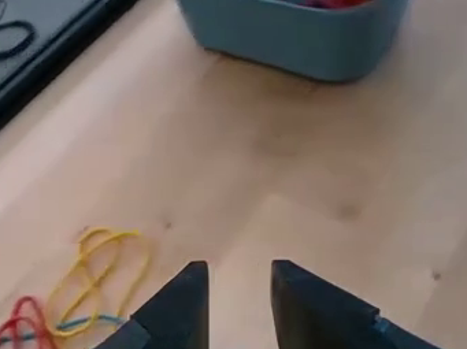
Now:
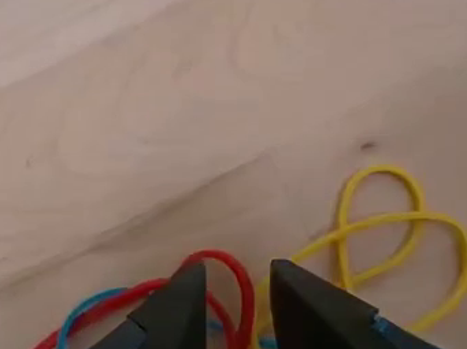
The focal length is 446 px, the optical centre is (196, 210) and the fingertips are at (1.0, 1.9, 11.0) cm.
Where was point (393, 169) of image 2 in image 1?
[100, 224]
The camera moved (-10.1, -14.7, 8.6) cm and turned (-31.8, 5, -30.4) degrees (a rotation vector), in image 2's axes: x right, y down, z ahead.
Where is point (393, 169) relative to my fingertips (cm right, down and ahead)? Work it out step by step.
Match in image 1: (100, 224)
Lens distortion: small
Corrected for the turn = (100, 224) rotated by (31.8, -5, 30.4) degrees = (120, -117)
Disparity in y = -117 - 169 = -286 px
Pixels from centre = -117 - 210 = -327 px
Depth = (focal length * move down - pixels from centre * move ahead) / disparity = (446 * (-14.7) - (-327) * 8.6) / (-286) = (-6556.2 - (-2812.2)) / (-286) = -3744 / (-286) = 13.1 cm
Right of the camera = (x - centre x) * depth / focal length = (393 - 196) * 13.1 / 446 = 5.8 cm
Down from the camera = (y - centre y) * depth / focal length = (169 - 210) * 13.1 / 446 = -1.2 cm
Offset = (right, down, depth) - fingertips = (5.8, -1.2, 13.1) - (1.0, 1.9, 11.0) = (4.8, -3.1, 2.1) cm
If I closed now, would that point be between the fingertips? no
